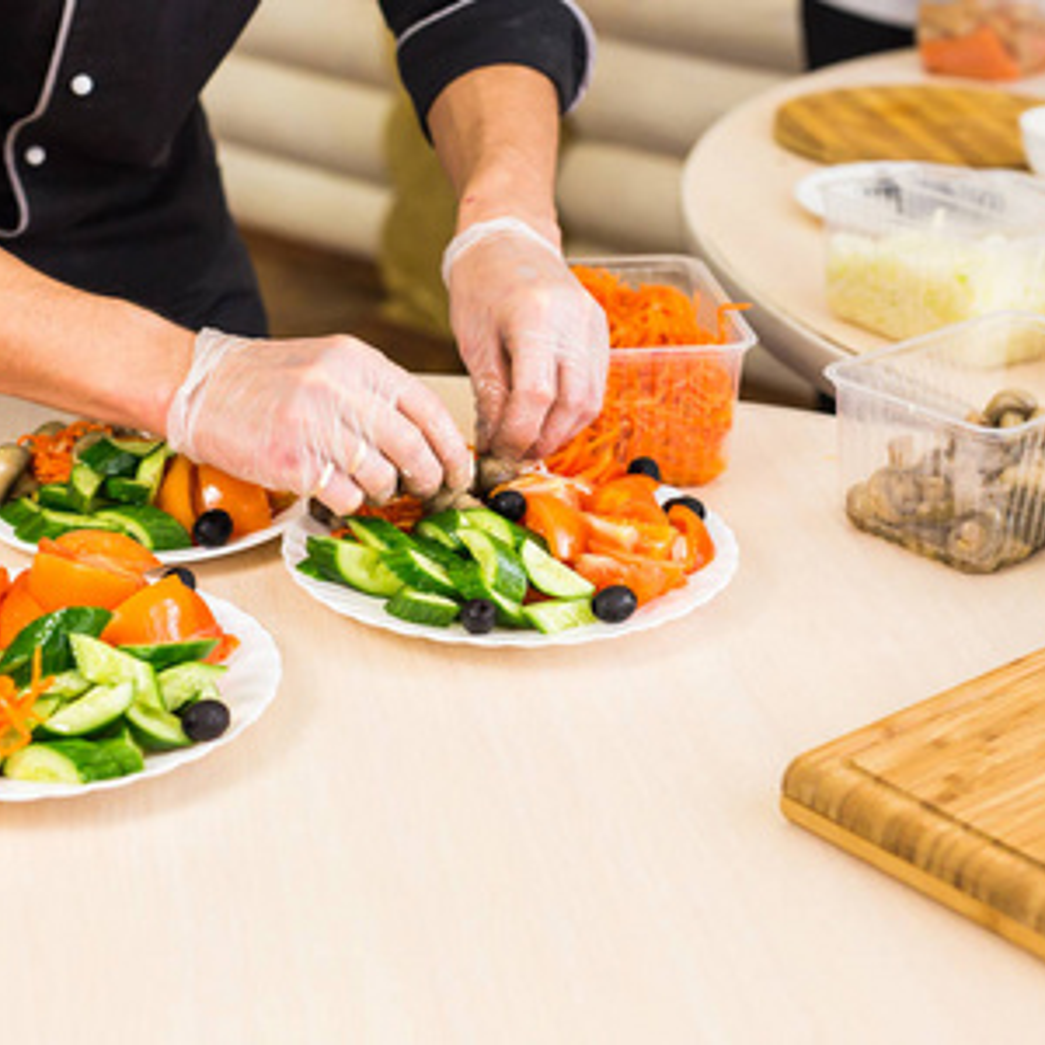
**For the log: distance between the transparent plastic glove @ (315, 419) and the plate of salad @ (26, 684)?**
0.19 m

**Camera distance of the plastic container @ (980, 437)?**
1.25 m

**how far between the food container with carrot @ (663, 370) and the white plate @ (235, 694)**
0.32 m

